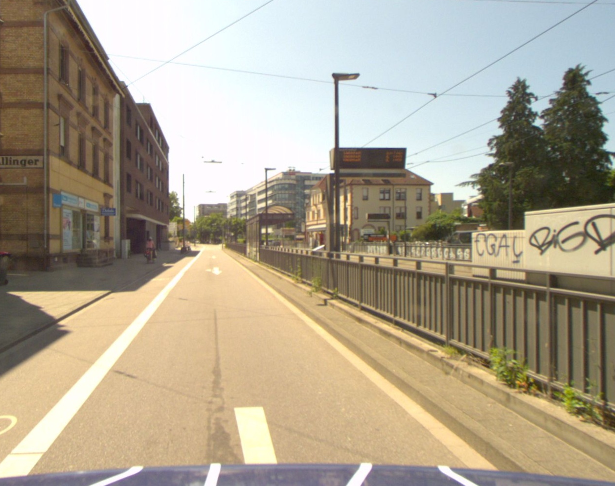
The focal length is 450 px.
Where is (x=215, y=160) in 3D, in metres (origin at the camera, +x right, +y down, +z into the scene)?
(-8.65, -7.40, 39.23)

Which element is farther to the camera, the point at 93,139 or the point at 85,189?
the point at 93,139

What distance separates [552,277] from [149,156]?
48.6m

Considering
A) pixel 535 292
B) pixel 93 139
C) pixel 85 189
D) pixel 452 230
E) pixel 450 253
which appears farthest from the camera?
pixel 452 230

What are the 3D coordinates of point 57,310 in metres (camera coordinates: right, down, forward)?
(-5.78, 1.57, 9.30)

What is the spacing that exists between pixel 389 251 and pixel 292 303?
2662cm

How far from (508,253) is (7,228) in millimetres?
19938

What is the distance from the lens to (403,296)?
619cm

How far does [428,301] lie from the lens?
18.1 ft

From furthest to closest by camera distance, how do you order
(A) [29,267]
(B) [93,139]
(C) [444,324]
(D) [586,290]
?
(B) [93,139]
(A) [29,267]
(C) [444,324]
(D) [586,290]

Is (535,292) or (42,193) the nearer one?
(535,292)

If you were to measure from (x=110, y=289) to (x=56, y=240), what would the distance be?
684 cm

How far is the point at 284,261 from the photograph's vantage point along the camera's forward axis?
15459 millimetres

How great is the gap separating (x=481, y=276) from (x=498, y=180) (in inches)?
1744

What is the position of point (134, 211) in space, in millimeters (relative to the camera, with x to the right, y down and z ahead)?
(-17003, -3085, 40767)

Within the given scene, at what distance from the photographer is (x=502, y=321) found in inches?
167

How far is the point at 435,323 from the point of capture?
5.35 m

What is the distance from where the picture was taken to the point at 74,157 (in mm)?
21274

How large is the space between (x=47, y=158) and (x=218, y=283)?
32.6ft

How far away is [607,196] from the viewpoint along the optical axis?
43839 millimetres

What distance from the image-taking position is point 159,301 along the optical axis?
37.1ft

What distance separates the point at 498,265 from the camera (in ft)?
14.4
